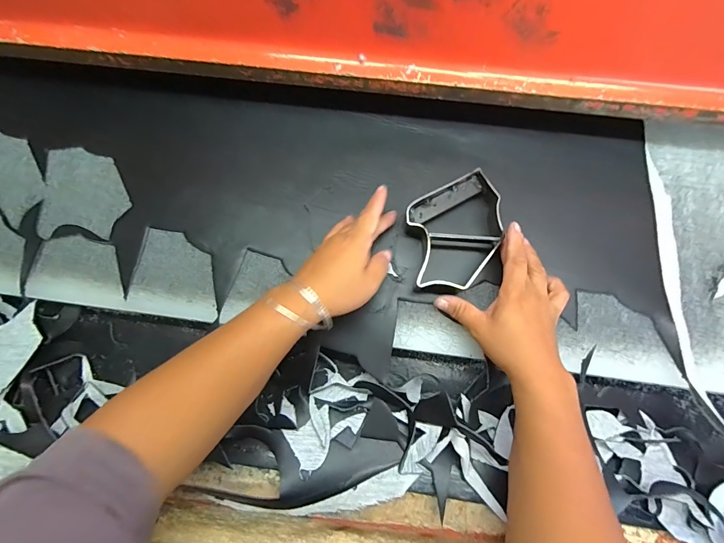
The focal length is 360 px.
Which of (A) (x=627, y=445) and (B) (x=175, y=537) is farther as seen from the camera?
(A) (x=627, y=445)

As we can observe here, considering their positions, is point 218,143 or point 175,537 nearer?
point 175,537

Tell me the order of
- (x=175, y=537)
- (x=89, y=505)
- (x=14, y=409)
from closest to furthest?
1. (x=89, y=505)
2. (x=175, y=537)
3. (x=14, y=409)

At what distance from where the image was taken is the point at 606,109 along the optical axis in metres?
0.41

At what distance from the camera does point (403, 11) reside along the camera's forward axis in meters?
0.35

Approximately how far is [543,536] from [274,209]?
0.43m

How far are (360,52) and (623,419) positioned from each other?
1.641 ft

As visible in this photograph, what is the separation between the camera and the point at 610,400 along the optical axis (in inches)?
15.76

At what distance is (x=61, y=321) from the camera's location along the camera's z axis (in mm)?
428

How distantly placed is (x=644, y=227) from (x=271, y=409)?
0.49 m

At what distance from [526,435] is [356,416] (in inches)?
7.00

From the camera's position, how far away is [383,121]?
1.556 ft

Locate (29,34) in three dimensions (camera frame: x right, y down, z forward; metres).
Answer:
(-0.387, -0.276, 0.418)

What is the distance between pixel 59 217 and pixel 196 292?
19.7 cm

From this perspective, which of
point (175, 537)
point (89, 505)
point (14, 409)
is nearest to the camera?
point (89, 505)

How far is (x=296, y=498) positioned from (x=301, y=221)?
0.30 m

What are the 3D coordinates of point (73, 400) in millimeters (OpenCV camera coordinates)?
(-317, 142, 396)

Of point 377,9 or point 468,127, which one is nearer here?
point 377,9

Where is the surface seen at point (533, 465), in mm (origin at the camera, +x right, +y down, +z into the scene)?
(156, 177, 327)

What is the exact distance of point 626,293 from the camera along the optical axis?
1.366ft

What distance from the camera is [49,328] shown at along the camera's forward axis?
421 mm

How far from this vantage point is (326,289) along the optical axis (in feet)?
1.11

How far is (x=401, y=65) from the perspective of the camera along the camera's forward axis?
1.339 feet
